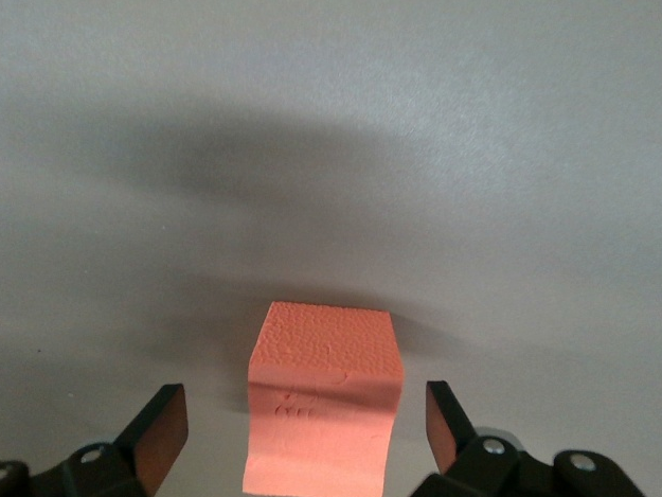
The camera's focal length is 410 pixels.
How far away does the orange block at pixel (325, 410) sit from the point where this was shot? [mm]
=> roughly 150 mm
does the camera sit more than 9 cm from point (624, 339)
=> yes
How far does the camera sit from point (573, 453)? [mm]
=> roughly 101 mm
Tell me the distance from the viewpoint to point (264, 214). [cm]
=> roughly 19.5 cm
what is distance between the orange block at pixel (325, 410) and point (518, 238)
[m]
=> roughly 0.119 m
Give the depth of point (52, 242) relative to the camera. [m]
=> roughly 0.202 m
